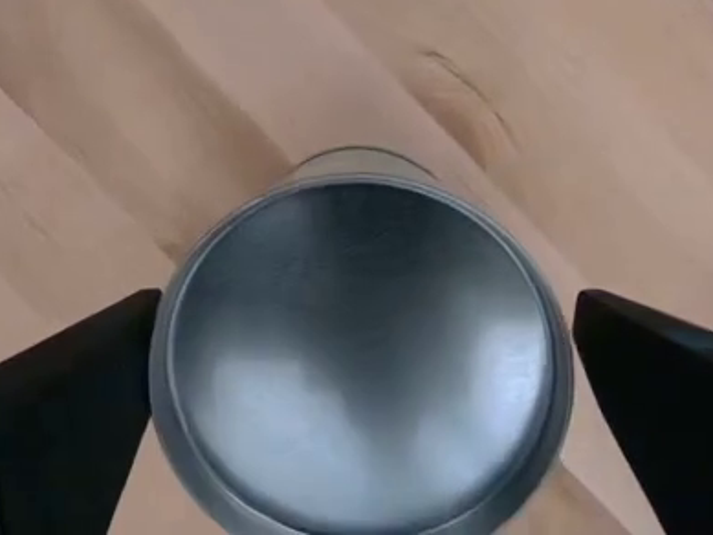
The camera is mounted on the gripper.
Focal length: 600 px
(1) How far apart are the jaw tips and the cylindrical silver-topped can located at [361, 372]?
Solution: 1.7 cm
